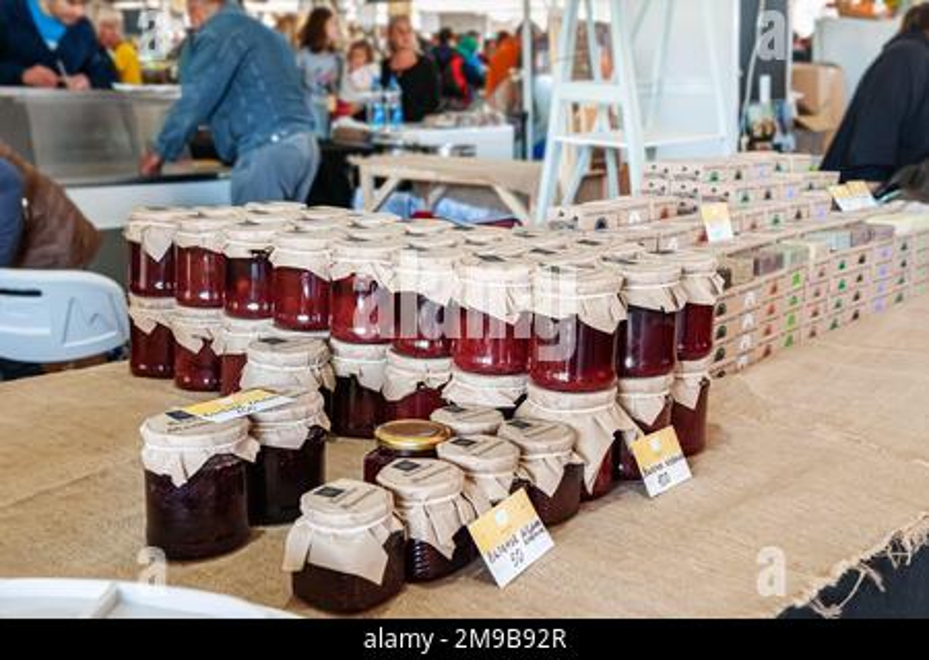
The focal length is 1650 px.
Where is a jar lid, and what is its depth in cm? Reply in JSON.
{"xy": [190, 432], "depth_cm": 116.7}
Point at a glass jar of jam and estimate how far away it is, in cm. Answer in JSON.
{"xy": [195, 485], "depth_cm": 116.6}
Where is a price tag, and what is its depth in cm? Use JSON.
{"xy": [238, 405], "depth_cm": 123.8}
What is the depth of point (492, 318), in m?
1.312
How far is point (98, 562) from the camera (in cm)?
118.8
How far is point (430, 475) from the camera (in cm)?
115.4
